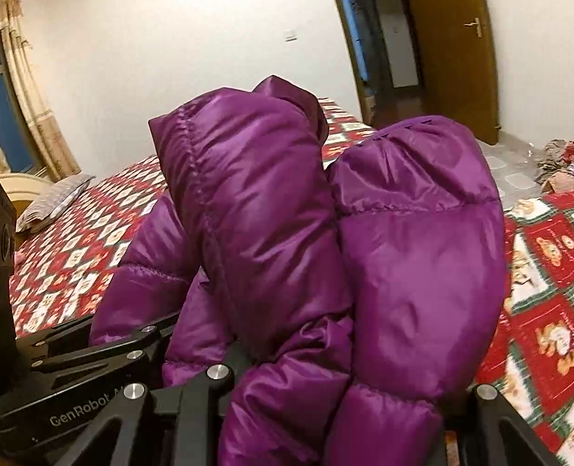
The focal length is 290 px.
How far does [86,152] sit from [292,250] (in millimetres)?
2434

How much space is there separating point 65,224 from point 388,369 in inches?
51.53

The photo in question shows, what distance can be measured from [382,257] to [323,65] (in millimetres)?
2105

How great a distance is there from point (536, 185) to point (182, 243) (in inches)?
74.72

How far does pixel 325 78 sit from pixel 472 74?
113.9cm

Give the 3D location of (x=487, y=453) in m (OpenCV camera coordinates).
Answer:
(0.047, 0.053, 0.039)

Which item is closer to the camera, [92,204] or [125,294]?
[125,294]

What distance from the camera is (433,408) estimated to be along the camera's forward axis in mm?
56

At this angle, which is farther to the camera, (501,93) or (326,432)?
(501,93)

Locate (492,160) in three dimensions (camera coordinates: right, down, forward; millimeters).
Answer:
(1400, -526, 1538)

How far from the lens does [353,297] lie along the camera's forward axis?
8.5 centimetres

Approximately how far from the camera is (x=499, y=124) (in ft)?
5.173

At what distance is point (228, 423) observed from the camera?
0.064 m

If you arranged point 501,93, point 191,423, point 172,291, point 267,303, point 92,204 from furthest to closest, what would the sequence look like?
point 501,93, point 92,204, point 172,291, point 267,303, point 191,423

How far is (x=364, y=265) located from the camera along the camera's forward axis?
0.083 m

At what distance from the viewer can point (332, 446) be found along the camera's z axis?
0.064 m

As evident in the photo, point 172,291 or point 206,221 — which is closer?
point 206,221

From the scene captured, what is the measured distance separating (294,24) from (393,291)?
2.132 meters

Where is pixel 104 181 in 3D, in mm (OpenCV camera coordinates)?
(-1018, -295, 1331)

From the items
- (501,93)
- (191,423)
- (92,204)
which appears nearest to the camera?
(191,423)

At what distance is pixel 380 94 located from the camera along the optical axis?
9.294 ft

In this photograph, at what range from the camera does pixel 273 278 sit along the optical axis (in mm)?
86

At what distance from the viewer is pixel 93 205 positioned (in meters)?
0.971
